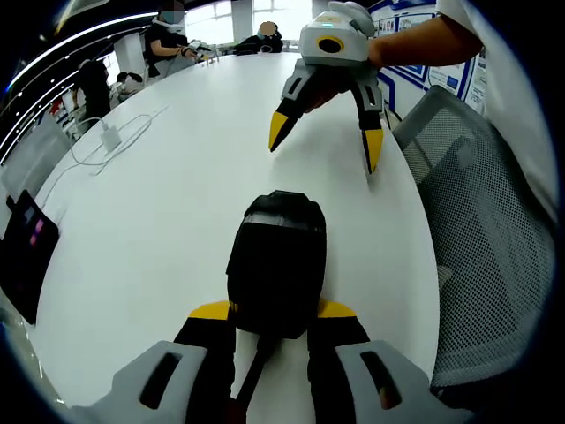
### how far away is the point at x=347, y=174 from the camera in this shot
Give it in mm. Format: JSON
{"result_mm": 227}

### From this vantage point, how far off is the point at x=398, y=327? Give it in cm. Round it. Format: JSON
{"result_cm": 12}

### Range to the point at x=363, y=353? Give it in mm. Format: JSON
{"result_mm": 52}

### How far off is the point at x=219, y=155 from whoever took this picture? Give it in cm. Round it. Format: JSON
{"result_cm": 25}

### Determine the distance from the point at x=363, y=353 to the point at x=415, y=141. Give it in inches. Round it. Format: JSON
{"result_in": 15}

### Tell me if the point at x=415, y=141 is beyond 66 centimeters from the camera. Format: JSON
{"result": false}

